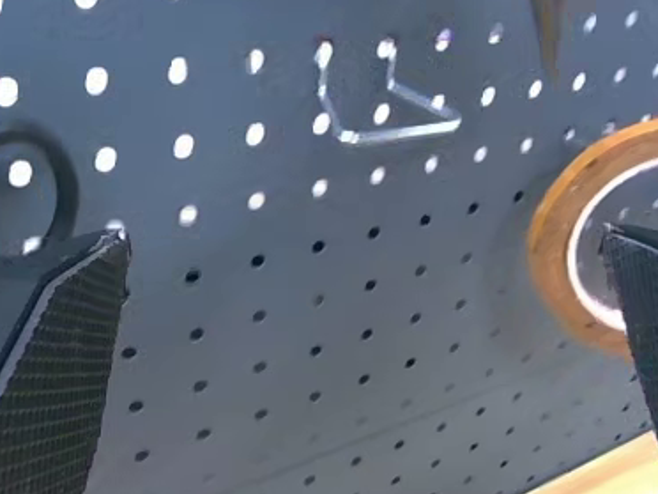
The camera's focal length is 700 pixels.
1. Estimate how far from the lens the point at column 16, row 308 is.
74 mm.
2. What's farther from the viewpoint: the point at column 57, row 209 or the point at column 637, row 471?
The point at column 637, row 471.
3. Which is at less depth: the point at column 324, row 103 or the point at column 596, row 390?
The point at column 324, row 103.
